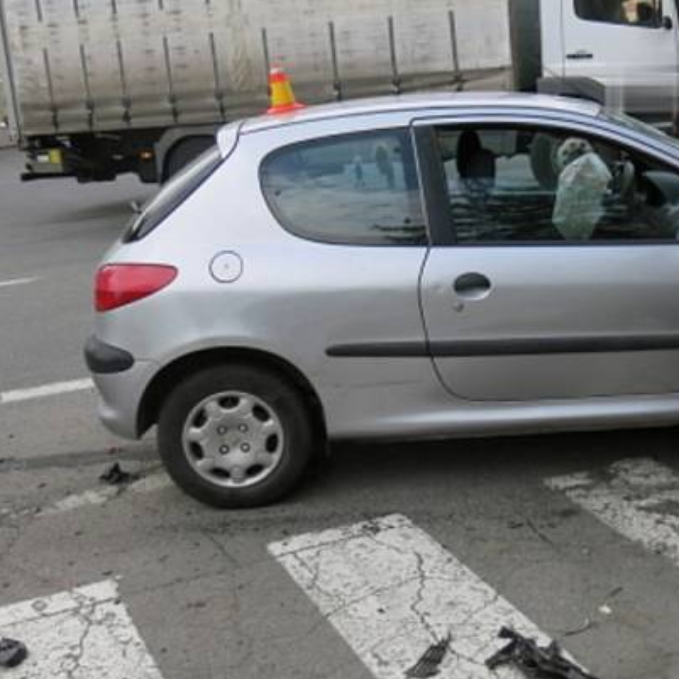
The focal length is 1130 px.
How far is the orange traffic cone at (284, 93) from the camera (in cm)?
602.3
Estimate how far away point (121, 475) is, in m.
5.189
